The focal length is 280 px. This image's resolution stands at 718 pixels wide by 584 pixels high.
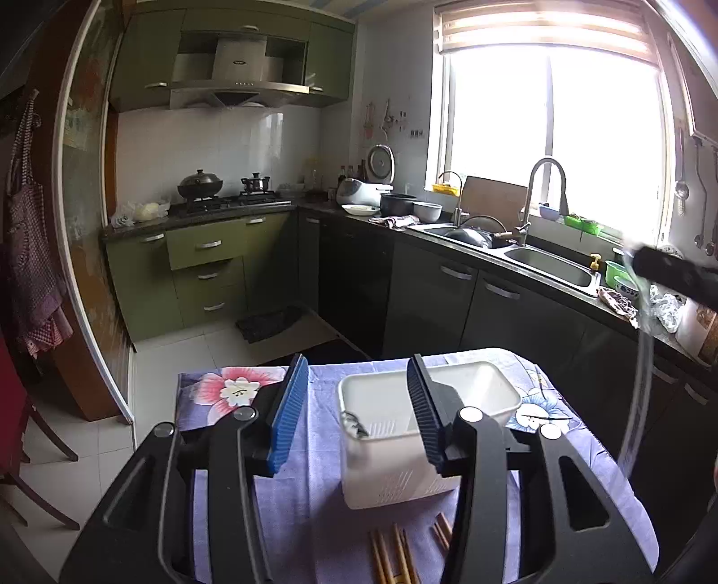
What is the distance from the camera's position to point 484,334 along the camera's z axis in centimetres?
88.6

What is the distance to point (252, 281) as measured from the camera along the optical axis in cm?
175.1

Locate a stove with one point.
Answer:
(225, 202)

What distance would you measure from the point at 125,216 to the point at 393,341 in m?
1.78

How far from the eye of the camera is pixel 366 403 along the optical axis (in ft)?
0.70

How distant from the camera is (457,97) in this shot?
1.35 meters

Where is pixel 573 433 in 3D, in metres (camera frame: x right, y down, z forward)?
(0.347, 0.222, 0.294)

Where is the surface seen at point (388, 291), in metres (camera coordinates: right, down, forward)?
(0.148, -0.012, 1.254)

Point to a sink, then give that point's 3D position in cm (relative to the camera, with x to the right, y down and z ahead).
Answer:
(552, 265), at (84.2, -12.3, 96.4)

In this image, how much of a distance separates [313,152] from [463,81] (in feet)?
4.69

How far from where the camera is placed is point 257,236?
163.6 centimetres

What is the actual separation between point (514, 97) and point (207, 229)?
1.90 meters

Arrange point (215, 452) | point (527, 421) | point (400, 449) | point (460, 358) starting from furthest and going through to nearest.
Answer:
point (460, 358), point (527, 421), point (400, 449), point (215, 452)

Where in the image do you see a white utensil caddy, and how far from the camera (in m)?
(467,391), 0.231 m

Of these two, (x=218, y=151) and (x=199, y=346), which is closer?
(x=199, y=346)

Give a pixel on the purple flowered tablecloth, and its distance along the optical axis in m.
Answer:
(314, 494), 0.245 m

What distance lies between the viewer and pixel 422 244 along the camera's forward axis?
102.3cm

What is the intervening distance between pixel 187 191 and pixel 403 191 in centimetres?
138.0

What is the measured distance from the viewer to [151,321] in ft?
4.58

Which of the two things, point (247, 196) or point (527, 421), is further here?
point (247, 196)

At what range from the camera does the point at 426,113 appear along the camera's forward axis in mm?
1422
